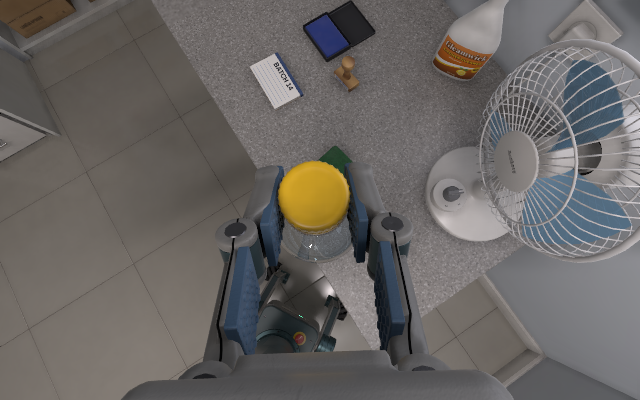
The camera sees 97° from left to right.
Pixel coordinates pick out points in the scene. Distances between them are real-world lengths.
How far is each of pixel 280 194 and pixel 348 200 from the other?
2.9cm

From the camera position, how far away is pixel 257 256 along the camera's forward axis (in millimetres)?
106

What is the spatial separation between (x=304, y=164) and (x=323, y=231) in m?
0.030

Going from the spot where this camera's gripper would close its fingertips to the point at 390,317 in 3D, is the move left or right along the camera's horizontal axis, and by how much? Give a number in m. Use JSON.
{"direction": "right", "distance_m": 0.021}

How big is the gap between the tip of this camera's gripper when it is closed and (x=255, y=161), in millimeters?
546

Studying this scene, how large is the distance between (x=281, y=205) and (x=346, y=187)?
28mm

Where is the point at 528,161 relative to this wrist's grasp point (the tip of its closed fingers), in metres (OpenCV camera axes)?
(0.252, -0.047, 0.207)

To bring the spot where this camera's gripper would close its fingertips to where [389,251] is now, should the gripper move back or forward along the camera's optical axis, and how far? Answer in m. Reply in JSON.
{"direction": "back", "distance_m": 0.043}

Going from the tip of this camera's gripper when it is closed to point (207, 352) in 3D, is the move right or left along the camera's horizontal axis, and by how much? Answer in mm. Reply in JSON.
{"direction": "left", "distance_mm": 28}

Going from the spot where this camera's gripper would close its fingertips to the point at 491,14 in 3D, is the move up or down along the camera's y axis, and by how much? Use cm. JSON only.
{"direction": "up", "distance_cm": 33.3}

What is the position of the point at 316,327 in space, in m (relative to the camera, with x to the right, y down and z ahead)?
(-0.013, 0.484, 1.088)

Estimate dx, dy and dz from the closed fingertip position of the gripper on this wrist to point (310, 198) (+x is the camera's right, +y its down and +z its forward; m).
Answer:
(-0.002, -0.001, -0.017)

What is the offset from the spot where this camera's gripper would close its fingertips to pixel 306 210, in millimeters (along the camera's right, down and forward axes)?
(-3, 4, -17)

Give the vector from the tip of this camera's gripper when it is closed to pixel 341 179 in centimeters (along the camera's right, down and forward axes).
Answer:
(1.1, -0.9, -1.5)

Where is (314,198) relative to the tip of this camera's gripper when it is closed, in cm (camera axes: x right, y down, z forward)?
(0.0, -0.1, -1.7)

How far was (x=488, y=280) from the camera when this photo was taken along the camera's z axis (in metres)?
1.379

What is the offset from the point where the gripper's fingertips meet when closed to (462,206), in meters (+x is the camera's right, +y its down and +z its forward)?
(0.297, 0.013, 0.455)

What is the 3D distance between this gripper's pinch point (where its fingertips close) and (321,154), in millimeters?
529

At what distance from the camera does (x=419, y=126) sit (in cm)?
66.2

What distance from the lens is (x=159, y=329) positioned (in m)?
1.459
